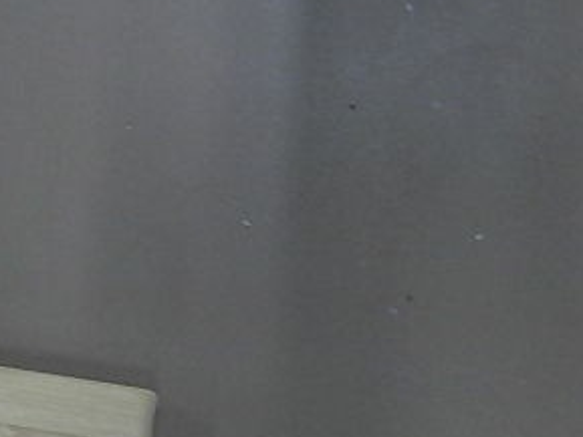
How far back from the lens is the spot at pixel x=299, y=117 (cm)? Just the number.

36.5

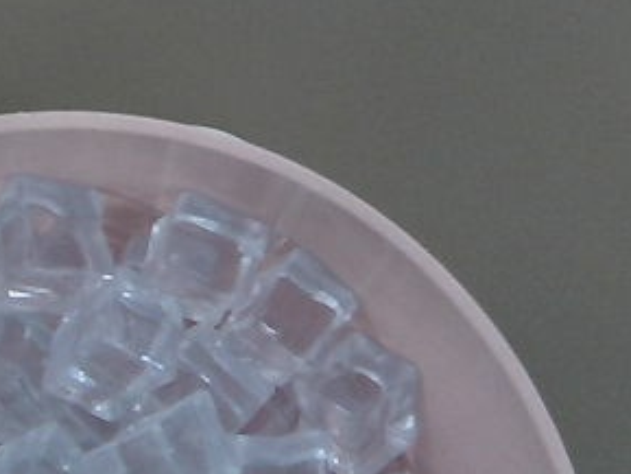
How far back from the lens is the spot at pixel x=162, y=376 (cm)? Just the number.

22.3

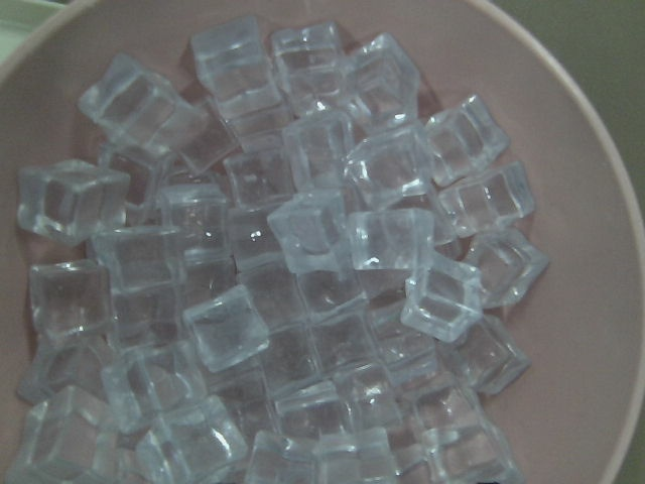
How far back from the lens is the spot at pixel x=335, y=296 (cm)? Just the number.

17.8

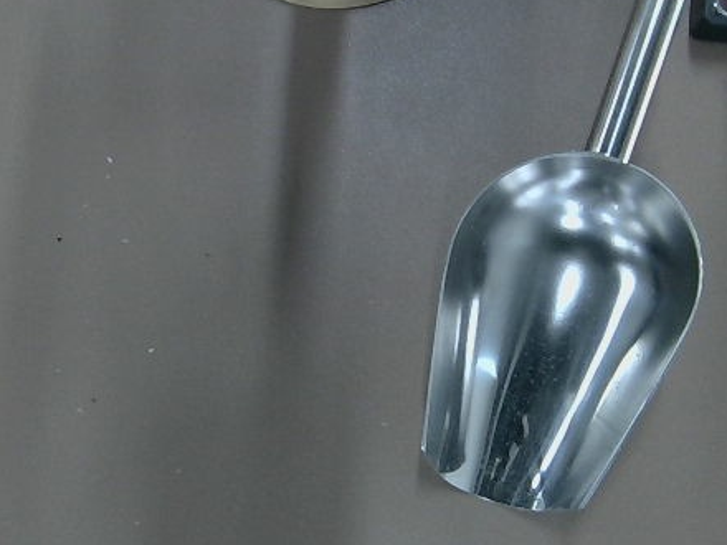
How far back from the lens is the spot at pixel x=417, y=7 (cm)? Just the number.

36.9

